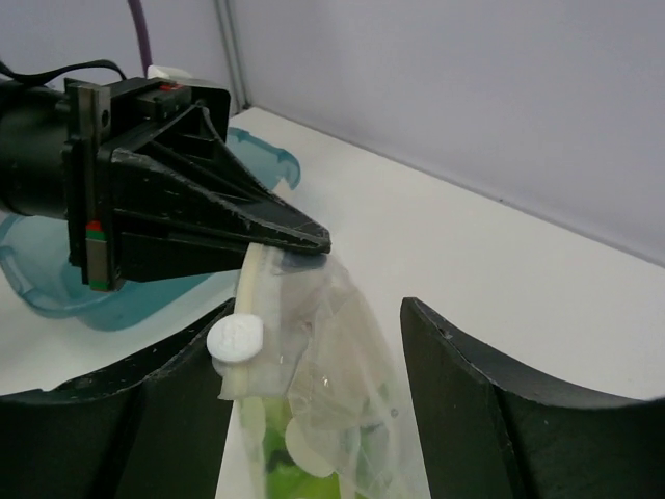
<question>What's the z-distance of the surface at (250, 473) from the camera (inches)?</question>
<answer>It's roughly 14.0 inches from the lens.</answer>
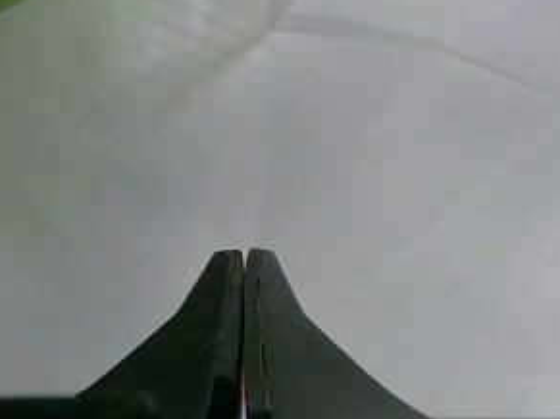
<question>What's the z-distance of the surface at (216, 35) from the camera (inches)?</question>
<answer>It's roughly 8.2 inches from the lens.</answer>
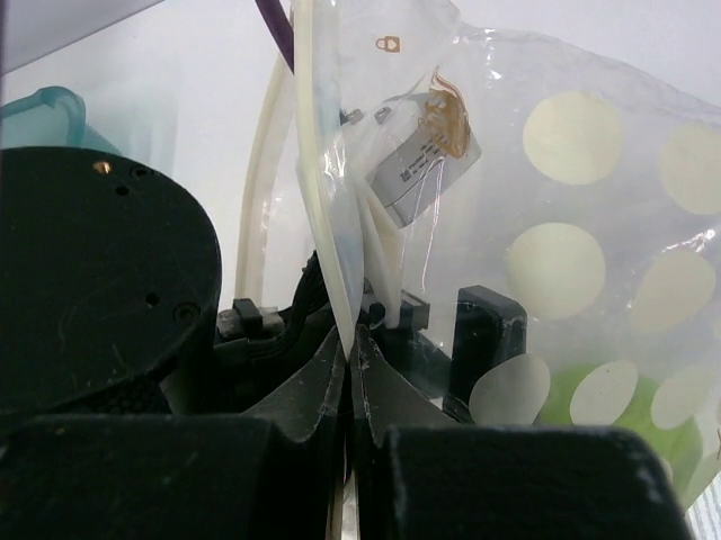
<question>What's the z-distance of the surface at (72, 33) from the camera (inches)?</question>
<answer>It's roughly 25.8 inches from the lens.</answer>
